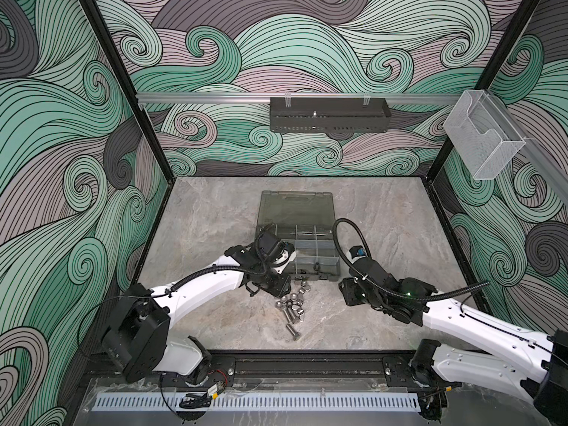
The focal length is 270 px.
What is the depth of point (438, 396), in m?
0.714
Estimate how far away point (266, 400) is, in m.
0.714
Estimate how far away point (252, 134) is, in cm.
111.6
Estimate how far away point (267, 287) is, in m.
0.724
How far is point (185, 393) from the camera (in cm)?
72.3
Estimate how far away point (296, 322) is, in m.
0.831
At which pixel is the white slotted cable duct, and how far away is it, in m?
(399, 402), 0.709 m
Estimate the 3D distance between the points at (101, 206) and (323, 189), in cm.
81.3
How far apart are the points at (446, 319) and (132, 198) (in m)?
1.012
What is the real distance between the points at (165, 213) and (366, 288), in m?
0.852
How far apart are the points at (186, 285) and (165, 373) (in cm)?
43.8
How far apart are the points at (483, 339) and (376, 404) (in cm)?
39.6
